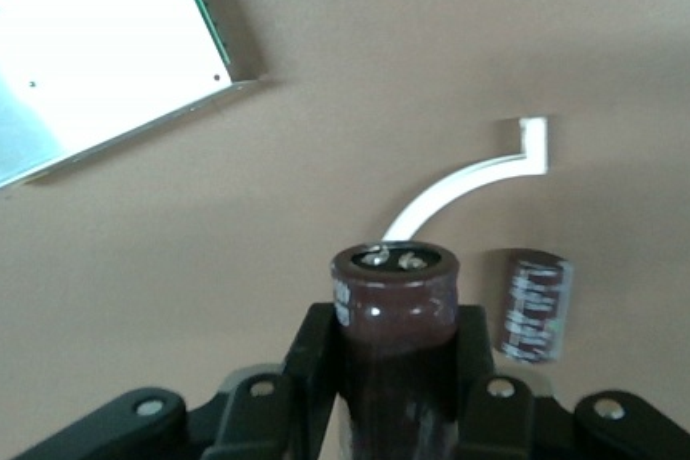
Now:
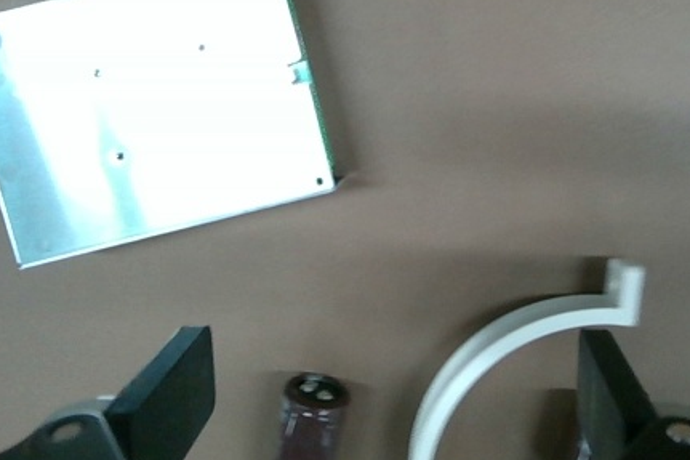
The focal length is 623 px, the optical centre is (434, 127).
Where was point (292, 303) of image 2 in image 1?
[231, 205]
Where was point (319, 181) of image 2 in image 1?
[216, 78]
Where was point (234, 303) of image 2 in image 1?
[179, 213]
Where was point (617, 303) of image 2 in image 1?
[527, 154]
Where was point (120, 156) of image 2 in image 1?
[32, 84]
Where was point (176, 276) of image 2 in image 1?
[122, 196]
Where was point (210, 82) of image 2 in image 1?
[99, 1]
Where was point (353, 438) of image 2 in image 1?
hidden
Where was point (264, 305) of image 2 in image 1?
[206, 211]
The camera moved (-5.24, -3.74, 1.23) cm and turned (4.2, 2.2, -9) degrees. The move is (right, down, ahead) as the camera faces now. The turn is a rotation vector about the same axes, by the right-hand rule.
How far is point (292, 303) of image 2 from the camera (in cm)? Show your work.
Match in image 1: (231, 205)
Lens distortion: small
Corrected for the turn = (231, 205) rotated by (-4.2, -2.2, 9) degrees = (188, 218)
Parallax in x = 188 - 292 = -104 px
Pixels from centre = 188 - 434 = -246 px
Depth = (focal length · move right - pixels from centre · move ahead) / parallax = (623 · (-5.24) - (-246) · 1.23) / (-104) = (-3264.52 - (-302.58)) / (-104) = -2961.94 / (-104) = 28.5 cm
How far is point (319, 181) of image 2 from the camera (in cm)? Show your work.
Match in image 1: (216, 78)
Lens distortion: small
Corrected for the turn = (216, 78) rotated by (-4.2, -2.2, 9) degrees = (197, 88)
Parallax in x = 197 - 319 = -122 px
Pixels from centre = 197 - 434 = -237 px
Depth = (focal length · move right - pixels from centre · move ahead) / parallax = (623 · (-5.24) - (-237) · 1.23) / (-122) = (-3264.52 - (-291.51)) / (-122) = -2973.01 / (-122) = 24.4 cm
